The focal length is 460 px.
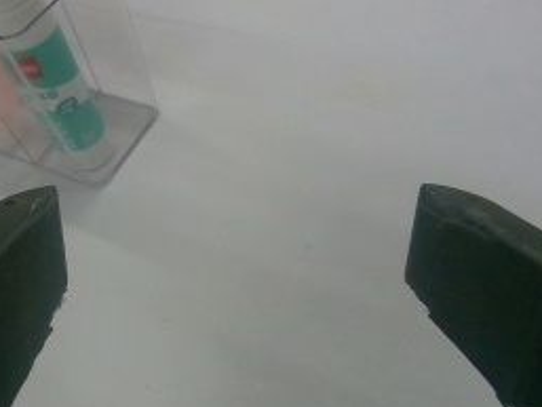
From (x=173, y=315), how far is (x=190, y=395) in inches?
1.23

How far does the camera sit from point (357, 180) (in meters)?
0.211

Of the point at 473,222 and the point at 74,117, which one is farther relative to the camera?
the point at 74,117

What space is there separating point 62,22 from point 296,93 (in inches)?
4.86

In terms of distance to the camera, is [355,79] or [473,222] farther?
[355,79]

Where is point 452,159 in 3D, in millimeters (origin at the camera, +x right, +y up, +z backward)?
(79, 19, -216)

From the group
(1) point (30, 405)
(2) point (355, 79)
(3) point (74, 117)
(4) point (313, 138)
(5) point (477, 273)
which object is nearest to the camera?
(5) point (477, 273)

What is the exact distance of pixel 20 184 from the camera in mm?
217

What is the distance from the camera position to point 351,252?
19.1 centimetres

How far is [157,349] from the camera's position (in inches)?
6.64

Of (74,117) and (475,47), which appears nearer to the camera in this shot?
(74,117)

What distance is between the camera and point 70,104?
0.585 feet

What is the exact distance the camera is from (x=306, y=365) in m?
0.165

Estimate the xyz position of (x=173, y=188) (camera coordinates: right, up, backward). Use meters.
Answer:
(-0.046, 0.007, -0.212)

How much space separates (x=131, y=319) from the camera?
17.5cm

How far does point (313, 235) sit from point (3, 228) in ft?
0.453

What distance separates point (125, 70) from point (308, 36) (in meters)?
0.115

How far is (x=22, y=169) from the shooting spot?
223mm

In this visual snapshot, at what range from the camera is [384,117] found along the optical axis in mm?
233

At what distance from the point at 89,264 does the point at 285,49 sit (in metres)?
0.161

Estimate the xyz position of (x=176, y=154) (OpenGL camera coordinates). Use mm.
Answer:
(-47, 24, -224)

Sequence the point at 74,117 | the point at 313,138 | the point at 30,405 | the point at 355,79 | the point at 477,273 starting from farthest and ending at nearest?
the point at 355,79
the point at 313,138
the point at 74,117
the point at 30,405
the point at 477,273

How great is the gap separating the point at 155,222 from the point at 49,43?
0.085 m
